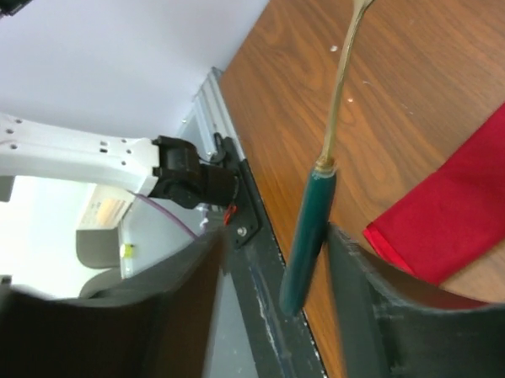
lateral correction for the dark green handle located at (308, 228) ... Right.
